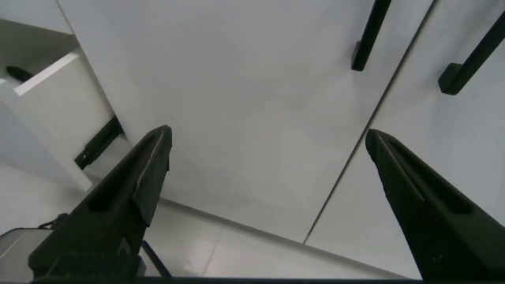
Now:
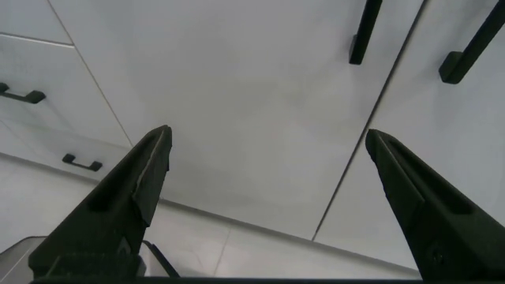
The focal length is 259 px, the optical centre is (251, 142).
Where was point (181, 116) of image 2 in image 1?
[180, 113]
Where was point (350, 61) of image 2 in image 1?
[352, 68]
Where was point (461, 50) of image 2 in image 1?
[461, 63]
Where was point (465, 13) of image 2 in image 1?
[466, 26]
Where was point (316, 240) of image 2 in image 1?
[307, 243]
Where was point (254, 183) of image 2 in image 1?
[249, 184]
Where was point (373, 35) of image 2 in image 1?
[376, 42]
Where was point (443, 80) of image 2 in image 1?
[442, 91]
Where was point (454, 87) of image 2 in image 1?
[453, 97]
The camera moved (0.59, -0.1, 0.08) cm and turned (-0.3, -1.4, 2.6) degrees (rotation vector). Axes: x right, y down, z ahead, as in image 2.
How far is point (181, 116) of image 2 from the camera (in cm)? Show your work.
Same point in image 1: (180, 113)
Lens distortion: small
With the camera's turn undone = (180, 113) rotated by (0.3, 1.4, -2.6) degrees = (185, 115)
Parallax in x = 185 − 181 = 4 px, too small to triangulate
Depth ≈ 38.9 cm
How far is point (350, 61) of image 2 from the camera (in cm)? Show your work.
Same point in image 1: (352, 68)
Lens distortion: small
With the camera's turn undone = (352, 68) rotated by (0.3, 1.4, -2.6) degrees = (356, 61)
Parallax in x = 356 − 350 = 6 px, too small to triangulate
Depth ≈ 22.9 cm
